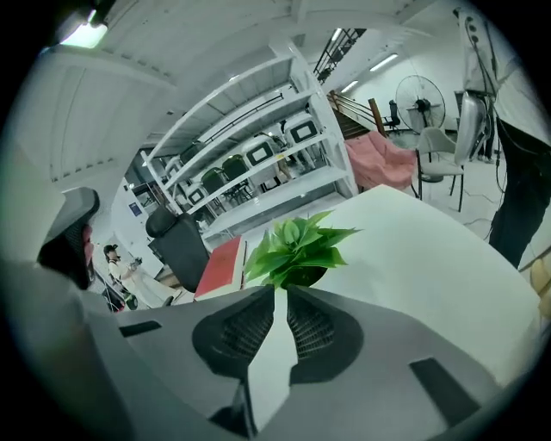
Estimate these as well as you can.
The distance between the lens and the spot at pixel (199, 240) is 69cm.
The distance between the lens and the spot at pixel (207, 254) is 74cm.
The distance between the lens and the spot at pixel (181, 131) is 106cm.
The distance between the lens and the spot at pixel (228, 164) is 137cm.
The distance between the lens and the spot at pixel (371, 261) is 24cm.
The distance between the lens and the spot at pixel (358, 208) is 40cm.
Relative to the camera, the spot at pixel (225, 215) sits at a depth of 192cm.
